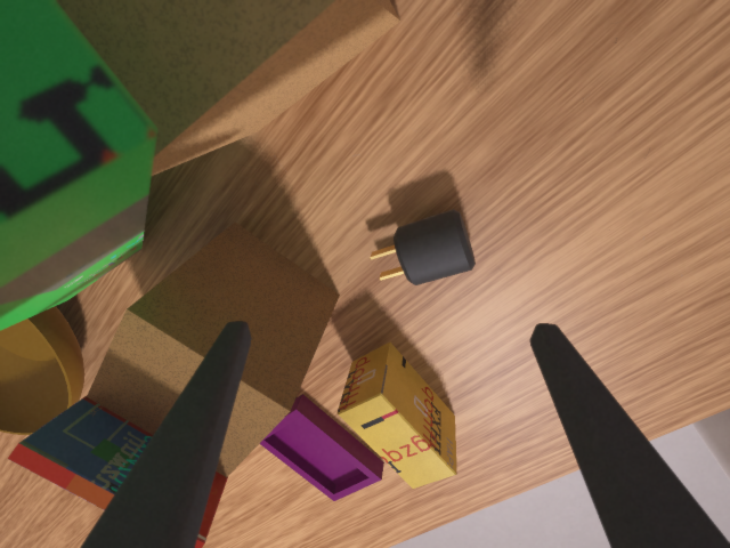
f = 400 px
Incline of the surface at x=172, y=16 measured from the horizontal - 0 deg
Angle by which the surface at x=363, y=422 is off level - 0 deg
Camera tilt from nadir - 30 deg
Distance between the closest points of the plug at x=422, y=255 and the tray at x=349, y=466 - 120 millimeters
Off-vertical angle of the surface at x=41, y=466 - 61 deg
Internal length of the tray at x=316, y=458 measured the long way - 72 millimeters
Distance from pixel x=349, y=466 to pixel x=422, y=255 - 196 millimeters
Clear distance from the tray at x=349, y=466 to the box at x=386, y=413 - 44 millimeters
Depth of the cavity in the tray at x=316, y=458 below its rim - 8 millimeters
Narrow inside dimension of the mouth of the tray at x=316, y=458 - 39 millimeters
